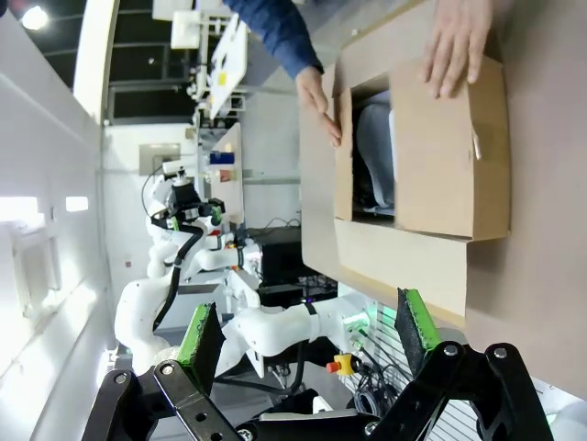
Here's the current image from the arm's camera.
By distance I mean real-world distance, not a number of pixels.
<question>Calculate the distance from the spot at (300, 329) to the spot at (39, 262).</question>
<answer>2.76 m.</answer>
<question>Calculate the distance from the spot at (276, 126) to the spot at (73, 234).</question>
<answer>2.79 m.</answer>
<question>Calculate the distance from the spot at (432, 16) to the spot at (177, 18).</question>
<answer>4.27 m.</answer>
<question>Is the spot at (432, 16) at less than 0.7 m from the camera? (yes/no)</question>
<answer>Yes.</answer>
